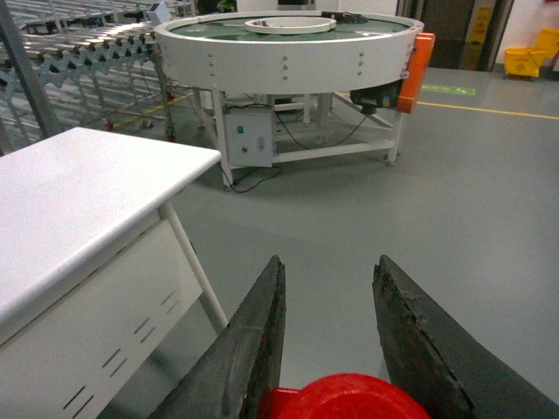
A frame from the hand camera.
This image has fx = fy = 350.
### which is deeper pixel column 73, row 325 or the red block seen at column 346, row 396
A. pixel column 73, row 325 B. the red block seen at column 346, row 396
A

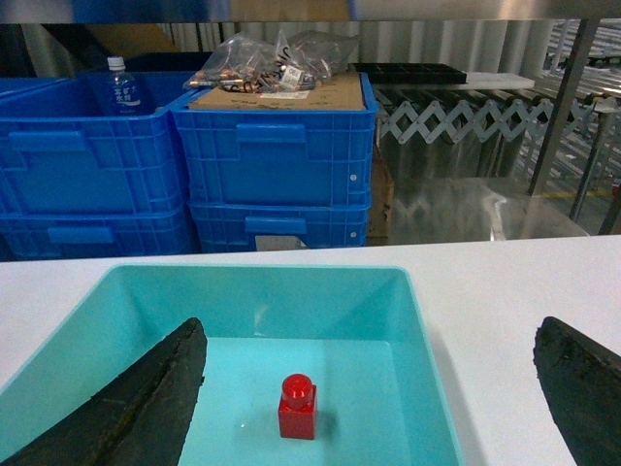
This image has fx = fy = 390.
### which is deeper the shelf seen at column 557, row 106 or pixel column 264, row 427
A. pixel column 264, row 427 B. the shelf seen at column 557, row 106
B

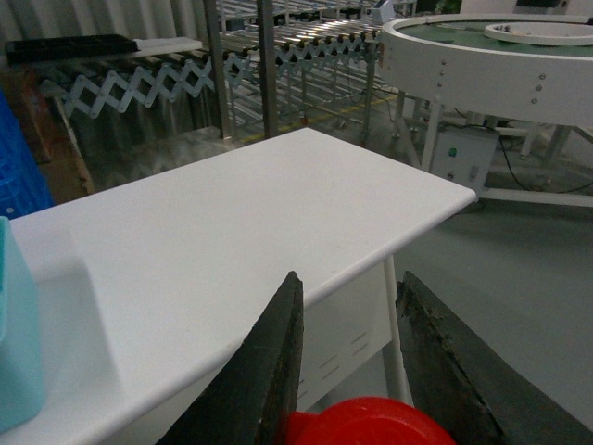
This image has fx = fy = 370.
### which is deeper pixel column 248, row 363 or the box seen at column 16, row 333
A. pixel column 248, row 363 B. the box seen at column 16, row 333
B

